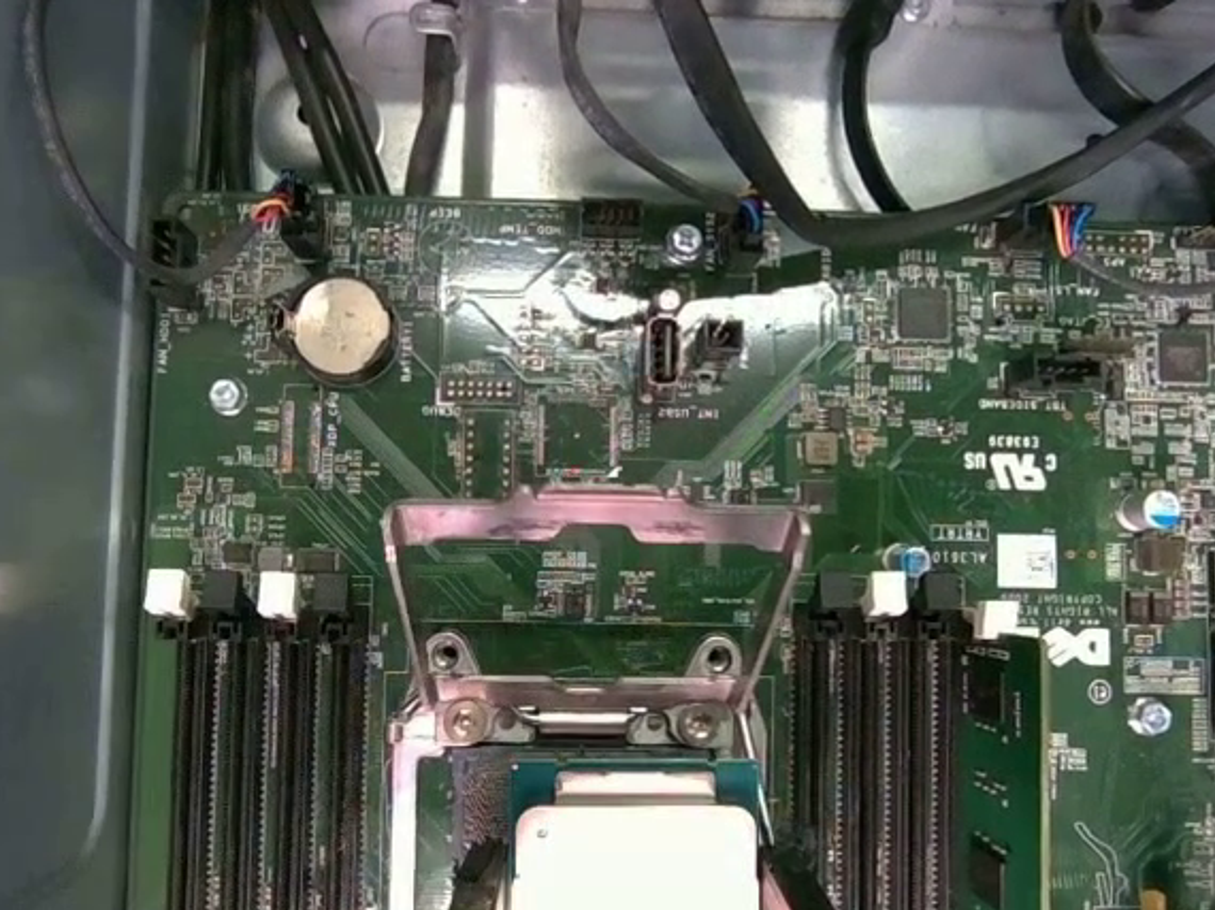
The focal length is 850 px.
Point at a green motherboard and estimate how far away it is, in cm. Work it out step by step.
Location: (964, 403)
Edge pixels: (202, 604), (1212, 612)
Size in the image = √((1212 − 202)² + (612 − 604)²) = 1010 px
True size ≈ 20.9 cm
Depth = focal length × true size ÷ size in the image = 850 × 20.9 ÷ 1010 = 17.6 cm
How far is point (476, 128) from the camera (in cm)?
19.6
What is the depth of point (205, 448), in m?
0.175
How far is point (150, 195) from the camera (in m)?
0.174
